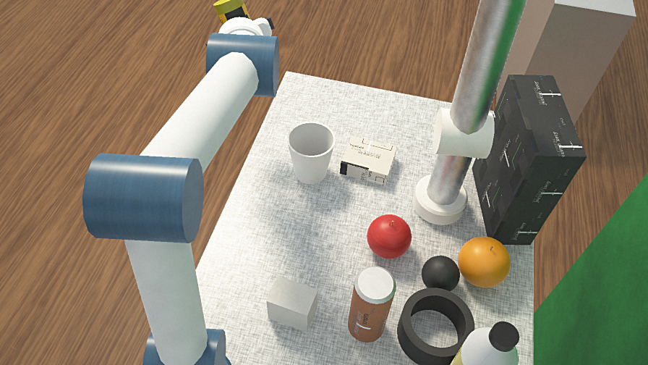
Which is closer to where the photo was taken from, the spot at pixel (x=566, y=267) or the block at pixel (x=292, y=303)?
(A) the spot at pixel (x=566, y=267)
(B) the block at pixel (x=292, y=303)
B

How far from the can at pixel (x=371, y=303) is the block at pixel (x=292, y=303)?
(A) 5 in
(B) 7 in
A

Need depth of the can at pixel (x=371, y=303) from the camera.
(A) 26 in
(B) 53 in
A

Say whether the ball at pixel (x=440, y=273) is located less than 20 in from the camera that shot this.
(A) Yes
(B) No
B

What depth would a depth sensor at the camera report for the box at pixel (x=368, y=160)?
(A) 25 in
(B) 54 in
(C) 37 in
(D) 17 in
C

